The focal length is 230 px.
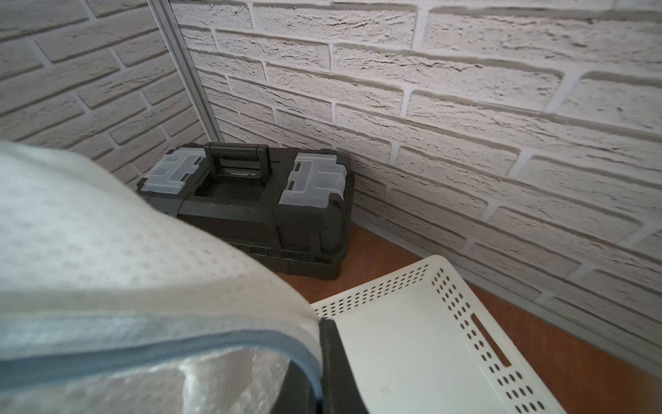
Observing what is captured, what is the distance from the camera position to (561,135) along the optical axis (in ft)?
0.90

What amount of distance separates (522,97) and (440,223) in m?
0.24

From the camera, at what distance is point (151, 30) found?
0.58 m

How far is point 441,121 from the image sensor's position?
348mm

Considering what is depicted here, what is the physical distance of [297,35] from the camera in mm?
412

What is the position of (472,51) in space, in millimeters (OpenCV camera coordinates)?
(185, -170, 279)

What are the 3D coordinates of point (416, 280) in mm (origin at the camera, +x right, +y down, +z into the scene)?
(181, 134, 434)

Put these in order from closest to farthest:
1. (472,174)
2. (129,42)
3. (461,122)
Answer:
1. (461,122)
2. (472,174)
3. (129,42)

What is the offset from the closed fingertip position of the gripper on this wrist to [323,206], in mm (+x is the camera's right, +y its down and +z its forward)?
(6, -46, 276)

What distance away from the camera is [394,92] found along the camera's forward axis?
0.37m

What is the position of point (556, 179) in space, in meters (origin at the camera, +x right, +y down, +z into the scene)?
(0.308, -0.028, 0.301)

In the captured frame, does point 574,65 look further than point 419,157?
No

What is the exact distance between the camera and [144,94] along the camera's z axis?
0.62 meters

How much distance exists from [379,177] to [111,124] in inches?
26.42

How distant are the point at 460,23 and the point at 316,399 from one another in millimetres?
362

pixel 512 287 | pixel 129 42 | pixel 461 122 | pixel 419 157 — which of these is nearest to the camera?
pixel 461 122

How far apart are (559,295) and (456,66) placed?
1.309 feet

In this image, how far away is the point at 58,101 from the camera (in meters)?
0.50

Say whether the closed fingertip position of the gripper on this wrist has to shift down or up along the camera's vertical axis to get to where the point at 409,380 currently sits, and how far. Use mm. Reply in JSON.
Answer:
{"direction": "down", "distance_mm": 205}

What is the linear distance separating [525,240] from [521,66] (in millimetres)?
256

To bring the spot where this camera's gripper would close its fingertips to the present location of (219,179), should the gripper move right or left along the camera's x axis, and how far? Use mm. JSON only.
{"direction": "left", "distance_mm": 195}

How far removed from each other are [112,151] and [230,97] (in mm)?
331

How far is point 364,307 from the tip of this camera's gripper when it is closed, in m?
0.37

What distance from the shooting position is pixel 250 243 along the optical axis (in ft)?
1.37

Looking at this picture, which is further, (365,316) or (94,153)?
(94,153)

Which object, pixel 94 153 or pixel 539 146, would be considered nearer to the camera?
pixel 539 146

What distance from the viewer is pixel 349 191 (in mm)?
438
